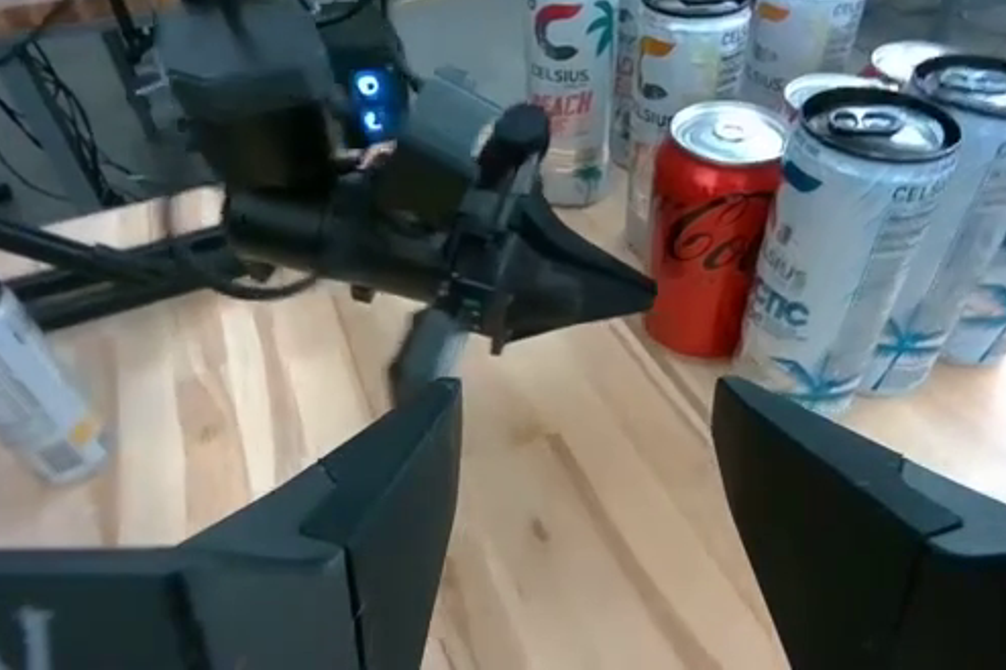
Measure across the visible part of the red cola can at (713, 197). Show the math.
Actual size ≈ 12.7 cm
Edges: (693, 355), (726, 103)
Size in pixels = √((726 - 693)² + (355 - 103)²) = 254 px
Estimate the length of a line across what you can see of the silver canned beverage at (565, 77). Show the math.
Actual size ≈ 5.2 cm
Edges: (530, 77), (613, 77)
Size in pixels = 613 - 530 = 83 px
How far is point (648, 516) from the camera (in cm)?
45.0
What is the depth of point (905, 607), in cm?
6.2
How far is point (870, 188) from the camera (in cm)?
22.0
